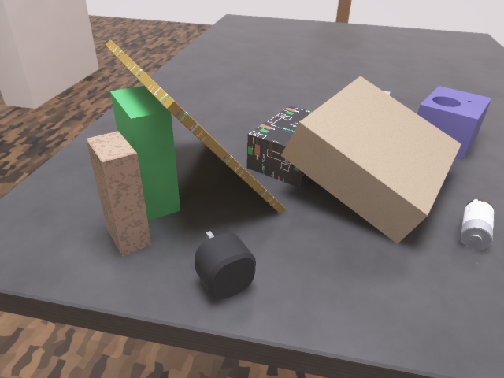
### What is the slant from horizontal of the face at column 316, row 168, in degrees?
90

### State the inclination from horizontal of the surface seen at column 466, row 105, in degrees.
1

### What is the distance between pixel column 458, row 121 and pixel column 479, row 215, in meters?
0.165

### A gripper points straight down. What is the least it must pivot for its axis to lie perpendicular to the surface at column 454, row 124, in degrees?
90

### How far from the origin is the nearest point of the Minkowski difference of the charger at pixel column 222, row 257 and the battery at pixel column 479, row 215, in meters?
0.202

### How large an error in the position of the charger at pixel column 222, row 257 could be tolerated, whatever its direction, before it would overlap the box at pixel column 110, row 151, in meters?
0.049

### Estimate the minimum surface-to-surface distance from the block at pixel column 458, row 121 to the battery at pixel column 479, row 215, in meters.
0.126

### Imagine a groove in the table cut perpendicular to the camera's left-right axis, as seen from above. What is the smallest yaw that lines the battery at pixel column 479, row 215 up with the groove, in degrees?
27

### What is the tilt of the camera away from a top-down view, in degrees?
55

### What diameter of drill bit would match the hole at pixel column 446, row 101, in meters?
0.035

